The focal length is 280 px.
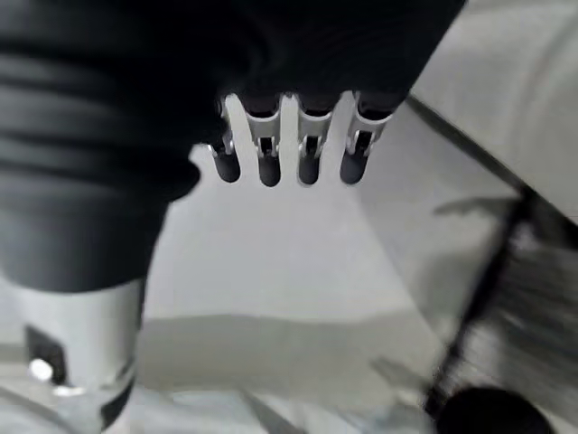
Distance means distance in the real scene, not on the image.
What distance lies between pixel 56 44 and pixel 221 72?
29mm

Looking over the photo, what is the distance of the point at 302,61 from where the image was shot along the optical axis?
7.0 centimetres

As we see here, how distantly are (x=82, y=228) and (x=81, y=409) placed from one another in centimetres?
9.0

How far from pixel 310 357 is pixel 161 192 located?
534mm

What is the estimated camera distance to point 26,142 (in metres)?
0.07

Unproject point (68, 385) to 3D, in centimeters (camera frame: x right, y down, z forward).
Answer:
(-8.0, 6.0, 11.1)

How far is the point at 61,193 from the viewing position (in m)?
0.07

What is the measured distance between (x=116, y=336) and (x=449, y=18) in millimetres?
140

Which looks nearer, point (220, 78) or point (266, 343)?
point (220, 78)

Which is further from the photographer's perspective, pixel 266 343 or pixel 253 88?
pixel 266 343

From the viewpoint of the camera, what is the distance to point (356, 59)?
0.241 feet

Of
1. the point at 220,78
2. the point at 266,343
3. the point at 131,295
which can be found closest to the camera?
the point at 220,78

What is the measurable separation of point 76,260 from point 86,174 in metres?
0.03

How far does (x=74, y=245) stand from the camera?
0.08 m

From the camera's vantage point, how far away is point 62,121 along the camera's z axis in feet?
0.18

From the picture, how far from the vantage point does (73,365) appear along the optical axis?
106mm

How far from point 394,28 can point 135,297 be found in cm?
11.4

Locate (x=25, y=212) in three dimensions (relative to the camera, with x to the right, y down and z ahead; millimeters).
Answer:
(-64, -5, 74)

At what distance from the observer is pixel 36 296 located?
0.09 metres

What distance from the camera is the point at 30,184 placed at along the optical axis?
0.07 metres

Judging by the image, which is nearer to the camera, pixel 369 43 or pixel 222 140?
pixel 369 43

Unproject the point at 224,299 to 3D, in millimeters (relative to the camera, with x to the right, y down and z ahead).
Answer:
(-90, 122, 505)

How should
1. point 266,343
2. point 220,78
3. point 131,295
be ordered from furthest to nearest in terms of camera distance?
point 266,343
point 131,295
point 220,78
